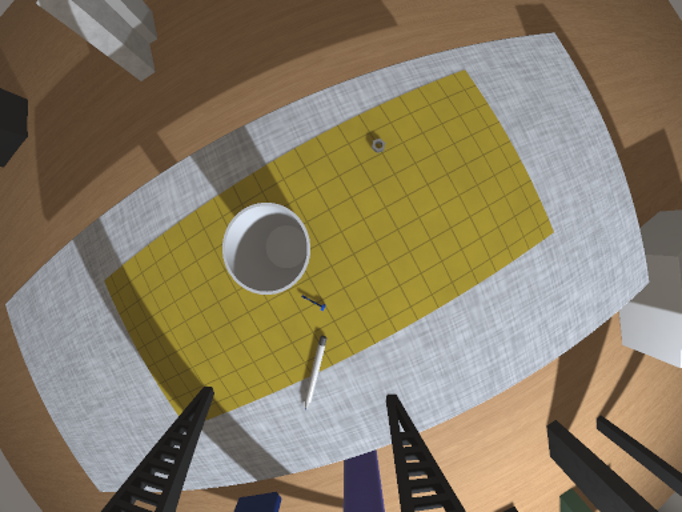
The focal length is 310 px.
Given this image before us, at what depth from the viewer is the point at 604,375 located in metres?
1.225

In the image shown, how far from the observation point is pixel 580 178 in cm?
38.4

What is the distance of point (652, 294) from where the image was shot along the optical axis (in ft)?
3.025

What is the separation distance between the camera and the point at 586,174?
0.384 meters

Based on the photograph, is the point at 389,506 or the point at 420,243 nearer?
the point at 420,243

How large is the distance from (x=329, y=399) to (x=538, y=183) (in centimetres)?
44.4

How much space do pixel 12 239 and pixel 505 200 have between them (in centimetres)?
266.5

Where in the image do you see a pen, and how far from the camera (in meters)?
(315, 371), 0.394 meters

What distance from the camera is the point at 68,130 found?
1212mm

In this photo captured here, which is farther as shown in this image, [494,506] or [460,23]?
[494,506]

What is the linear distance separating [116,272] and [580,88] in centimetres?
85.8

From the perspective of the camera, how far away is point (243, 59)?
1.184m

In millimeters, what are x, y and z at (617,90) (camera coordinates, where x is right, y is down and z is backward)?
(1705, -1023, -1142)

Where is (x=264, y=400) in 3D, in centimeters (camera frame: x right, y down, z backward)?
(-11.3, 21.3, -40.9)

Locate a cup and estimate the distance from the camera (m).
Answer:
(267, 248), 0.393 m

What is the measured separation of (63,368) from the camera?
418 millimetres

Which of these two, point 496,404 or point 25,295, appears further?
point 496,404

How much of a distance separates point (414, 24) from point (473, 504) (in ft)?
8.591

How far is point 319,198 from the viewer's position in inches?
15.47

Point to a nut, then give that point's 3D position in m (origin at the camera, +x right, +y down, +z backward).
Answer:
[378,142], at (0.050, -0.150, -0.383)
